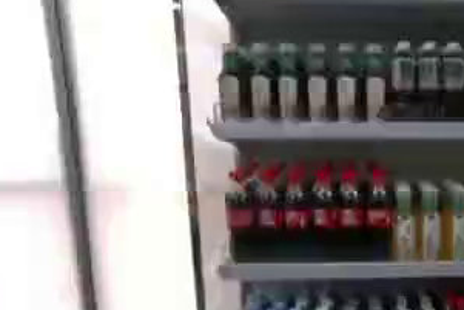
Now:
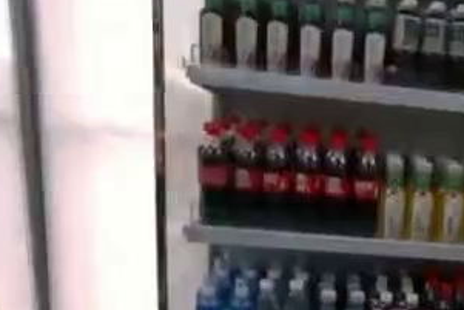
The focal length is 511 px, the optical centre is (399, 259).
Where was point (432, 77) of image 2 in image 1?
[430, 111]
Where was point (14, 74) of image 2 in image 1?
[61, 143]
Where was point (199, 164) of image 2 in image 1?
[227, 209]
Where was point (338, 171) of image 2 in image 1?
[352, 204]
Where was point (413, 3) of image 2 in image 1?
[407, 46]
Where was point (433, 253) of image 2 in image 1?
[448, 271]
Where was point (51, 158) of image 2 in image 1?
[96, 215]
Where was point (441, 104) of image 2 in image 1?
[440, 133]
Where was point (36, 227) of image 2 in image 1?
[85, 280]
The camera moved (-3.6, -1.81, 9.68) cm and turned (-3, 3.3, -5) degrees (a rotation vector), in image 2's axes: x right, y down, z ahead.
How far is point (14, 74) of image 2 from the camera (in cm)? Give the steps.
Match in image 1: (61, 143)
Lens distortion: small
With the camera's turn undone = (61, 143) rotated by (3, -3.3, 5) degrees = (25, 77)
Parallax in x = 25 − 14 = 11 px
Pixels from centre = 25 − 399 = -374 px
Depth = (focal length × move right − pixels from centre × move ahead) / parallax = (511 × (-3.6) − (-374) × 9.68) / 11 = (-1839.6 − (-3620.32)) / 11 = 1780.72 / 11 = 161.9 cm
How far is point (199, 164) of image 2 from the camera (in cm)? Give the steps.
Match in image 1: (227, 209)
Lens distortion: small
With the camera's turn undone = (227, 209) rotated by (3, -3.3, 5) degrees = (199, 164)
Parallax in x = 199 − 199 = 0 px, too small to triangulate
Depth ≈ 118.4 cm
